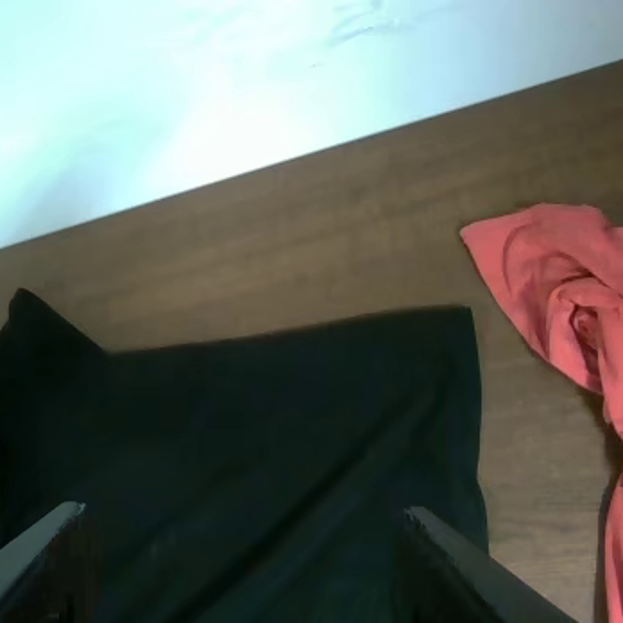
**Question:** How far must the arm move sideways so the gripper is aligned with the black fabric located at (247, 450), in inches?
**Answer:** 0.2 inches right

**Question:** How far is the black fabric located at (247, 450) beyond where the jaws currently end, along the gripper axis?
A. 4.3 inches
B. 7.9 inches
C. 14.3 inches
**Answer:** C

